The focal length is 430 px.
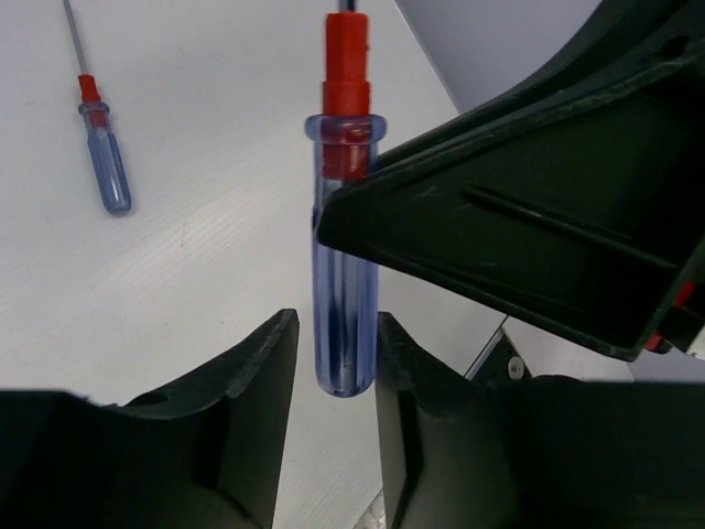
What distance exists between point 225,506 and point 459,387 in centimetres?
4.6

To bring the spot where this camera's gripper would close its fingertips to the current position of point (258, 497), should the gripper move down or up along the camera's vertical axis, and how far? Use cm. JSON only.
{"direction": "down", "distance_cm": 3.0}

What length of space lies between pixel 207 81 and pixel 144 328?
217 millimetres

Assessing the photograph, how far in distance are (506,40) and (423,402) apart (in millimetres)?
557

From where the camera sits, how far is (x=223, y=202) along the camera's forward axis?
1.190ft

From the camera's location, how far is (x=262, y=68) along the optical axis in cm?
40.3

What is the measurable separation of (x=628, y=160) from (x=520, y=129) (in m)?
0.026

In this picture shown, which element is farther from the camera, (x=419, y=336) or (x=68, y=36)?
(x=419, y=336)

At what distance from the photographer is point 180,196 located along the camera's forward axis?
34.4cm

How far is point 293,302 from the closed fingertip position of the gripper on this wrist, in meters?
0.239

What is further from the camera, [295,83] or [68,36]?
[295,83]

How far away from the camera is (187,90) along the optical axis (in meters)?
0.360

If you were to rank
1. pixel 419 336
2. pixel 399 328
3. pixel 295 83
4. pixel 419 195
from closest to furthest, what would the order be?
pixel 419 195 < pixel 399 328 < pixel 295 83 < pixel 419 336

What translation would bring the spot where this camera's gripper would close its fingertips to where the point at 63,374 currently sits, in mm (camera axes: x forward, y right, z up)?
(136, -185, -52)

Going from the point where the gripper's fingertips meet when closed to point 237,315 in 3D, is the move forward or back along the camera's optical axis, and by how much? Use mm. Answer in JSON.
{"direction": "forward", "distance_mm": 206}

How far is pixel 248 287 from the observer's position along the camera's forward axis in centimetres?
36.4

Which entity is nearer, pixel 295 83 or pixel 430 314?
pixel 295 83

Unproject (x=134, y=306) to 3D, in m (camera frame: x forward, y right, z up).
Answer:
(0.315, -0.157, -0.026)

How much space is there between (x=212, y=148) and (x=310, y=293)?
0.498ft

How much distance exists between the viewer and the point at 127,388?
30.4cm

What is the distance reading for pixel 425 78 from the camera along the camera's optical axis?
1.719 ft

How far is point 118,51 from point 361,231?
1.108 feet

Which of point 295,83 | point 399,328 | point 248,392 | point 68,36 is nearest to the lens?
point 248,392

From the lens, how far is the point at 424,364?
0.095 meters

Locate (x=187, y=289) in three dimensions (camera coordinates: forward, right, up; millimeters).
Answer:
(337, -126, -14)

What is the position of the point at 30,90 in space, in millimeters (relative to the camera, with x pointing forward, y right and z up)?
(299, -224, 127)

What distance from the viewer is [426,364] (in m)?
0.095
